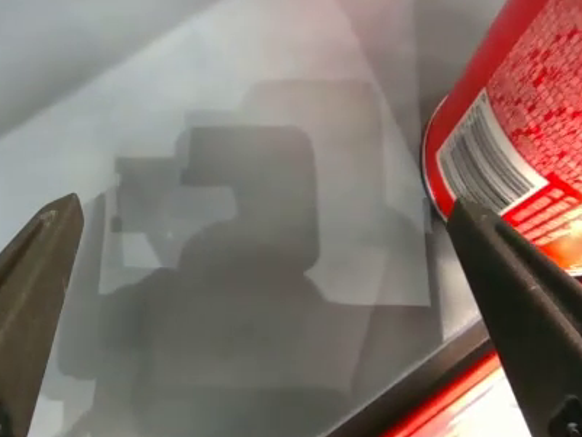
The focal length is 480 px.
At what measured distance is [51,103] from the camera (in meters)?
0.162

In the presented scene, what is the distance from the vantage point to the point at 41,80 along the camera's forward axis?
165mm

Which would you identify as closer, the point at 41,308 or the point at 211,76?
the point at 41,308

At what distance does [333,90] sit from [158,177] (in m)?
0.065

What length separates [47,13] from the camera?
0.174 m

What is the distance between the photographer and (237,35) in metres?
0.171

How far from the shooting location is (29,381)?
0.089 metres

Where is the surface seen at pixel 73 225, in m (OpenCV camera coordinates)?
(-0.056, 0.002, 0.117)

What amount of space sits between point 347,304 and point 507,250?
47 mm

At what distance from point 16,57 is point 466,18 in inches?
6.35

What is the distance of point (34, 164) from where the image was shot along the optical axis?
0.506 feet

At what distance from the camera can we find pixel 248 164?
0.155 meters

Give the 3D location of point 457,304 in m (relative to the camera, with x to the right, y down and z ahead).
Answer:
(0.047, 0.024, 0.141)

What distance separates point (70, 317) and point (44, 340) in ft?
0.140

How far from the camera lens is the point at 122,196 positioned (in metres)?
0.151

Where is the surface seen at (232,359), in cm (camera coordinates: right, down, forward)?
(-1.7, 4.1, 13.5)

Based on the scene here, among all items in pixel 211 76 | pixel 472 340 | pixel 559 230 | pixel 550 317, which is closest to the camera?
pixel 550 317

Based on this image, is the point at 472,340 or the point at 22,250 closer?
the point at 22,250

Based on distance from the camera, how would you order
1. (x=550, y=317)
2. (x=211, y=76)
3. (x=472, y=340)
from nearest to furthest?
(x=550, y=317), (x=472, y=340), (x=211, y=76)

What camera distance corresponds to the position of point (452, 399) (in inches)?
5.27

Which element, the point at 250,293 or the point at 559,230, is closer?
the point at 559,230

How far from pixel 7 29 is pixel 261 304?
0.468ft

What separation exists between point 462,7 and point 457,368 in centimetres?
12.0
